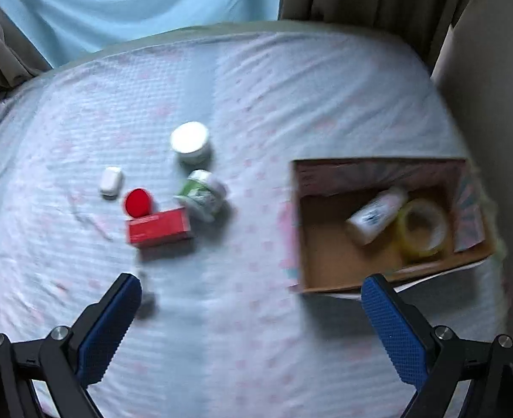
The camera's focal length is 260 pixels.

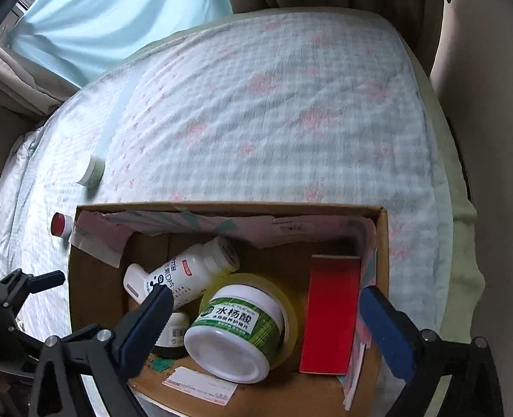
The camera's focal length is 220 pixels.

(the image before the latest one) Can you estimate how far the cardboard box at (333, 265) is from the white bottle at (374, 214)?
Approx. 0.098 metres.
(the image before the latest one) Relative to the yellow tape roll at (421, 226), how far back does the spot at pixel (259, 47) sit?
Approx. 0.177 metres.
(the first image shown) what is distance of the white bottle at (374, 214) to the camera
Approx. 0.360 metres.
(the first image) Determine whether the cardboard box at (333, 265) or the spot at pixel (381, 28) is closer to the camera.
The cardboard box at (333, 265).
